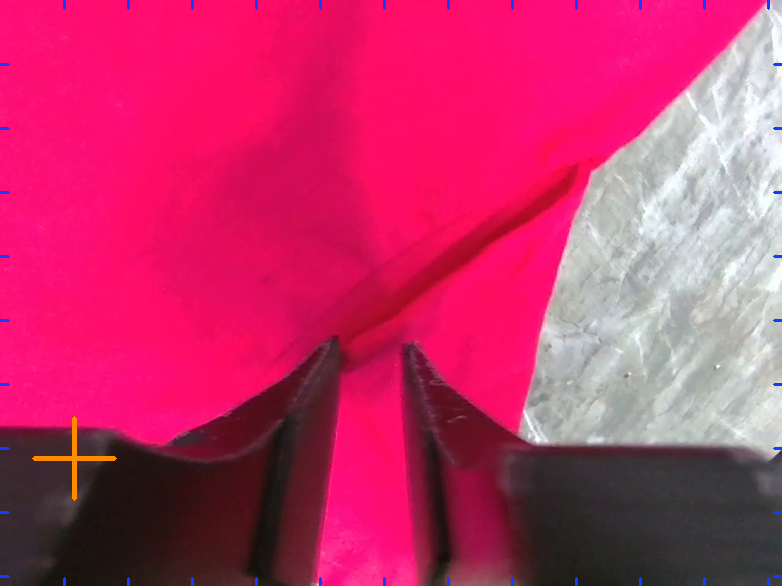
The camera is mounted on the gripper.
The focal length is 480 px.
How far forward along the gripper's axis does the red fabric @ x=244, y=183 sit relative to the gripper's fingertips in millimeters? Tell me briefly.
Looks like 27 millimetres.

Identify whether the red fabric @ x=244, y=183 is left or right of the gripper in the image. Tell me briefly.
For the red fabric @ x=244, y=183, it's left.

